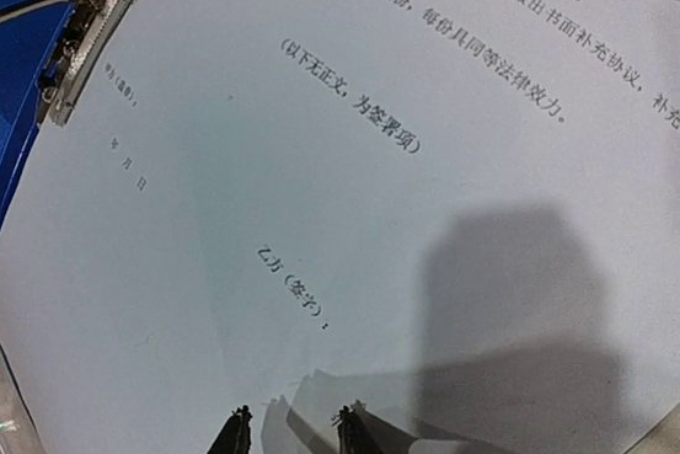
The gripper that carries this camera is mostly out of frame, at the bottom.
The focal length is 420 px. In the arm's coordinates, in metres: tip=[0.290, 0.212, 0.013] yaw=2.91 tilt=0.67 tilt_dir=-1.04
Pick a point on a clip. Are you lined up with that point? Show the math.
Clip: at (91, 27)
Where the gripper would land if it went straight down: (306, 421)
Offset right in the image ≈ -0.090 m
Offset up in the image ≈ 0.132 m
Image right, in the arm's axes = (cos(yaw), sin(yaw)) = (cos(2.91), sin(2.91)) = (-0.973, 0.230)
Image up, in the arm's axes = (-sin(yaw), cos(yaw)) = (-0.230, -0.973)
Move = offset right * image right + offset up * image up = -0.090 * (-0.973, 0.230) + 0.132 * (-0.230, -0.973) = (0.057, -0.149) m
Goal = tip + move = (0.290, 0.212) + (0.057, -0.149) = (0.347, 0.063) m
Distance to move = sqrt(0.057^2 + (-0.149)^2) = 0.160 m
Lined up (within 0.02 m)? 0.160 >= 0.02, so no
